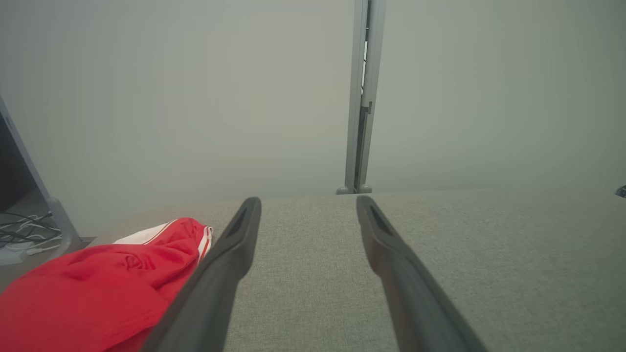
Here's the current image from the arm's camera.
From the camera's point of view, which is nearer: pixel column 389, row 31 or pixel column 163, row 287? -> Pixel column 163, row 287.
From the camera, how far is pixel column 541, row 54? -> Roughly 61.5 cm.
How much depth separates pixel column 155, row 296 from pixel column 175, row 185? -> Roughly 54.7 cm.
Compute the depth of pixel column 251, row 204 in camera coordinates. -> Roughly 9.5 cm.
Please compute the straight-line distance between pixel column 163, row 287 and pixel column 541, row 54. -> Roughly 97.4 cm.
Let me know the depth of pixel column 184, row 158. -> Roughly 71.9 cm.
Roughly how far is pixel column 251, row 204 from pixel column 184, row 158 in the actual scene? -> Roughly 72.8 cm.
